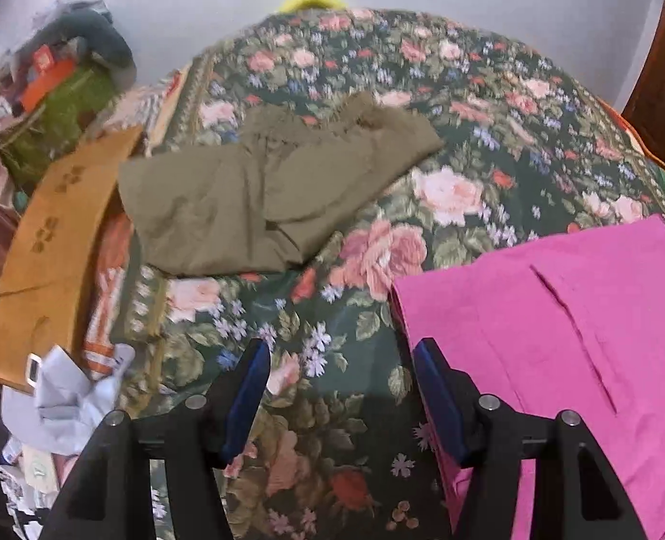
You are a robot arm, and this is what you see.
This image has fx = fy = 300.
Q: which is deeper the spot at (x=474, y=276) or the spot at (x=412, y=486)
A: spot at (x=474, y=276)
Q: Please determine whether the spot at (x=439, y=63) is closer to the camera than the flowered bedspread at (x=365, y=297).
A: no
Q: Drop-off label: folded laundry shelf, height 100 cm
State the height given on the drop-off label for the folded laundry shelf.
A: The label gives a height of 100 cm.
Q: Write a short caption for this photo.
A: Two black gripper jaws hover over garments laid out on a patterned surface.
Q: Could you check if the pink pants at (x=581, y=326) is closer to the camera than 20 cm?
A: yes
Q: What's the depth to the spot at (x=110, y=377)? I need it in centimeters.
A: 27.9
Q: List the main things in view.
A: Pink garment, olive-brown garment, floral cloth, cardboard, black gripper jaws
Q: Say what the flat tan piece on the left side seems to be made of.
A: It seems to be made of cardboard.
